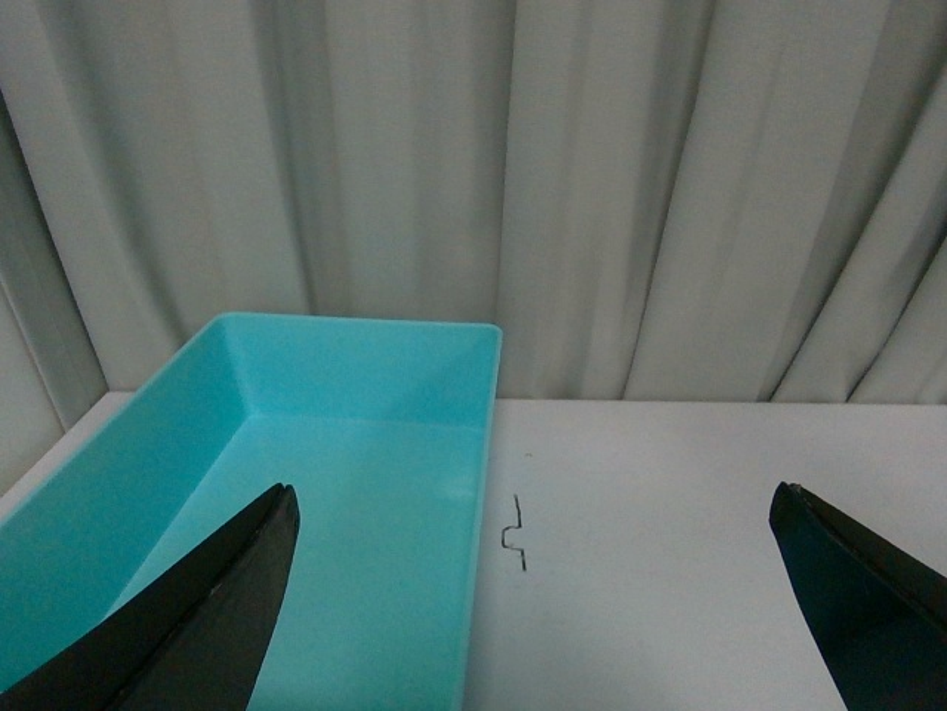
What's the sideways correction so the jaws line up with the turquoise bin at (357, 326) (meters)? Use signs: + is right.
Answer: -0.11
Distance, please: fingertips to the small dark squiggle at (518, 514). Answer in meters.
Answer: 0.37
